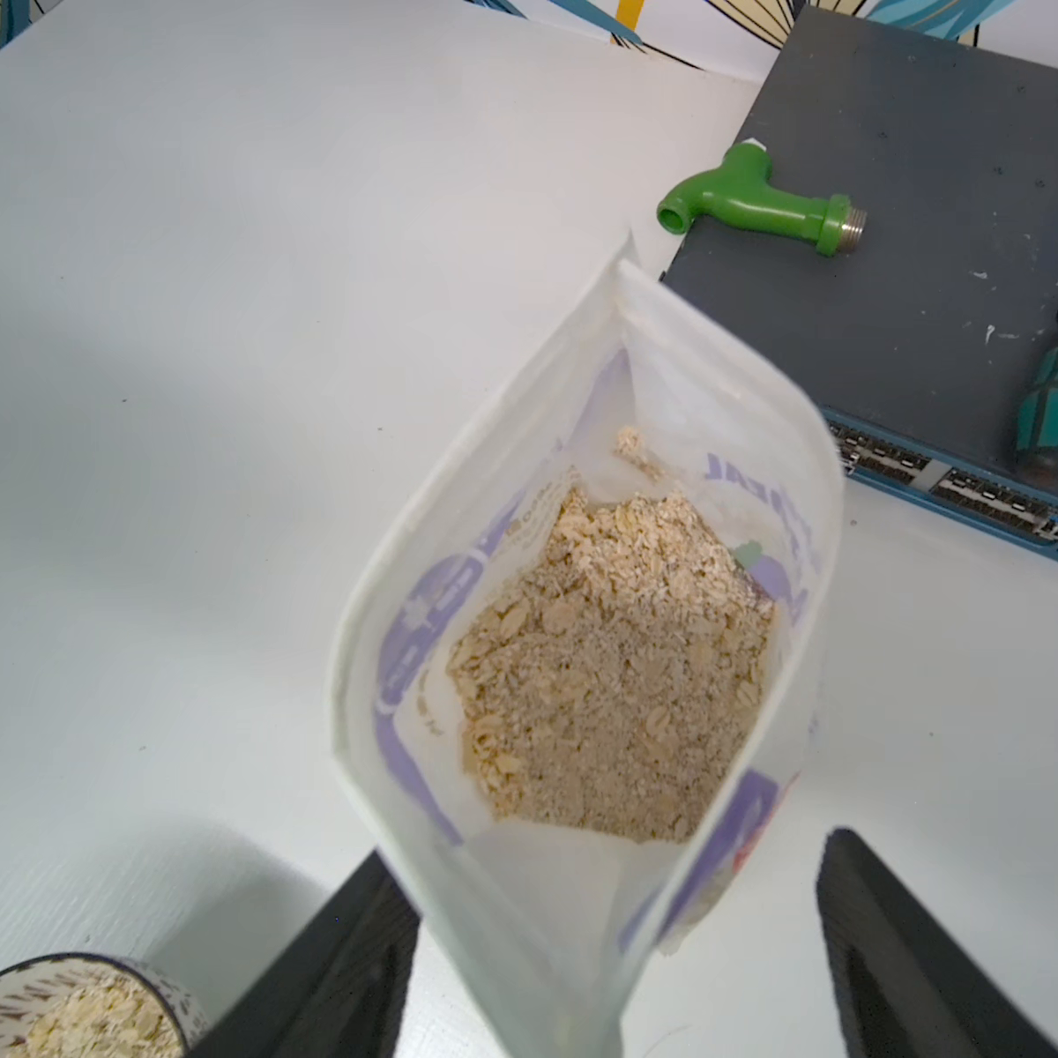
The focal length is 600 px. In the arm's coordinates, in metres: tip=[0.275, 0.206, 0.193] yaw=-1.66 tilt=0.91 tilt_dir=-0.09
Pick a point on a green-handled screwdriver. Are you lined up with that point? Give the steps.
Green-handled screwdriver: at (1057, 420)
Spot straight below the gripper: (621, 838)
Gap right in the image ≈ 0.182 m
Gap up in the image ≈ 0.149 m
Image right, in the arm's axes = (cos(yaw), sin(yaw)) = (cos(-1.66), sin(-1.66)) = (-0.089, -0.996)
Image up, in the arm's axes = (-sin(yaw), cos(yaw)) = (0.996, -0.089)
Move = gap right · image right + gap up · image up = 0.182 · (-0.089, -0.996) + 0.149 · (0.996, -0.089) = (0.132, -0.195) m
Target = tip + move = (0.275, 0.206) + (0.132, -0.195) = (0.407, 0.011) m
Distance to move = √(0.132² + (-0.195)²) = 0.235 m
Lined up (within 0.02 m)? 0.235 ≥ 0.02, so no
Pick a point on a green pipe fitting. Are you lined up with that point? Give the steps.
Green pipe fitting: at (728, 192)
Spot straight below the gripper: (621, 838)
Gap right in the image ≈ 0.055 m
Gap up in the image ≈ 0.286 m
Image right, in the arm's axes = (cos(yaw), sin(yaw)) = (cos(-1.66), sin(-1.66)) = (-0.089, -0.996)
Image up, in the arm's axes = (-sin(yaw), cos(yaw)) = (0.996, -0.089)
Move = gap right · image right + gap up · image up = 0.055 · (-0.089, -0.996) + 0.286 · (0.996, -0.089) = (0.280, -0.080) m
Target = tip + move = (0.275, 0.206) + (0.280, -0.080) = (0.555, 0.126) m
Distance to move = √(0.280² + (-0.080)²) = 0.291 m
Lined up (within 0.02 m)? 0.291 ≥ 0.02, so no
